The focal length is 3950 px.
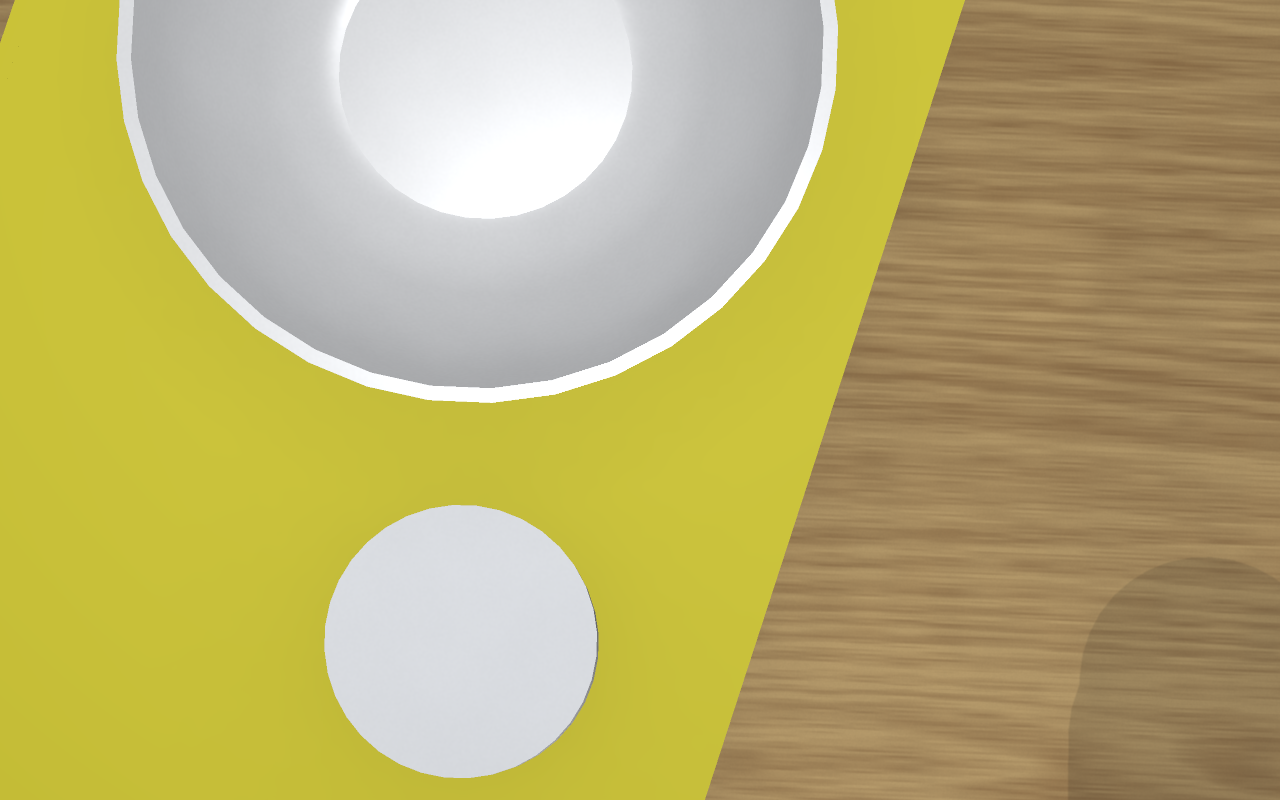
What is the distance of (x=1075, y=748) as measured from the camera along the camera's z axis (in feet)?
4.421

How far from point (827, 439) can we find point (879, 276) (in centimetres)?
5.9

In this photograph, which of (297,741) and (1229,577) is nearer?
(297,741)

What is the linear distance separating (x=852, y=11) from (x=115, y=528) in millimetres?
195

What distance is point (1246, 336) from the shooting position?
1.358m

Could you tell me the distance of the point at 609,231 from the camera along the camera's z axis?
84.9 cm

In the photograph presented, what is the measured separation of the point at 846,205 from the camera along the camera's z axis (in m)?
0.857

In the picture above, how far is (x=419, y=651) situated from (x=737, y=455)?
0.082 meters

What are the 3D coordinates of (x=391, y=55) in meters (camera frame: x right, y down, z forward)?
(-0.054, -0.075, 0.856)

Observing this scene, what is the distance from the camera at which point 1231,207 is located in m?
1.362

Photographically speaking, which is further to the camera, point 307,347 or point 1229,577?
point 1229,577

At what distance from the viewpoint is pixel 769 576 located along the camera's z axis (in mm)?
850

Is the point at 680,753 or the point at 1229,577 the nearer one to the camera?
the point at 680,753

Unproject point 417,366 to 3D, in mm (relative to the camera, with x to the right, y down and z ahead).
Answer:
(-46, -7, 821)

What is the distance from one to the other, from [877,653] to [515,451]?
1.690ft

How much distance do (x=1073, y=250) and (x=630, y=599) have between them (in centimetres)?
54.2

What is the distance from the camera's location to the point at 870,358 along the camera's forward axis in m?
1.359

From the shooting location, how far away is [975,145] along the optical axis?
53.72 inches

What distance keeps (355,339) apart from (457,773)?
93 mm

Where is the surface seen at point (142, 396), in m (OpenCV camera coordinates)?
(-0.108, -0.001, 0.854)

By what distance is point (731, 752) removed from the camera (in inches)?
53.08
